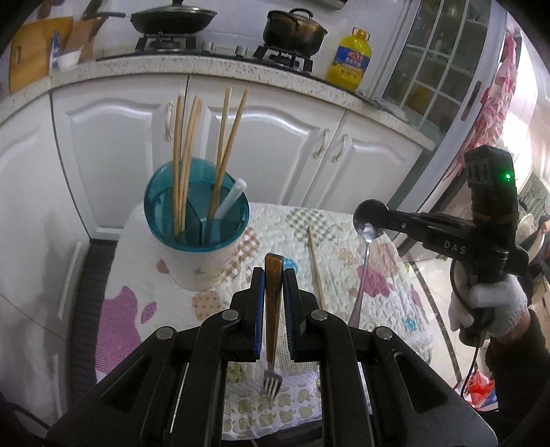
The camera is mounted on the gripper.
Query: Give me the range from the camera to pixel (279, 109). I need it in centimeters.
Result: 50.5cm
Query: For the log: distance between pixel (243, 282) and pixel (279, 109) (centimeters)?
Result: 44.4cm
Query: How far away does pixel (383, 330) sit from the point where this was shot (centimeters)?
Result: 6.6cm
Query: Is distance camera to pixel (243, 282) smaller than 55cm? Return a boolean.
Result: true
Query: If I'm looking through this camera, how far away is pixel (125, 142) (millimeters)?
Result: 461mm
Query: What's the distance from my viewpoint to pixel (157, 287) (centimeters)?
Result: 25.7cm
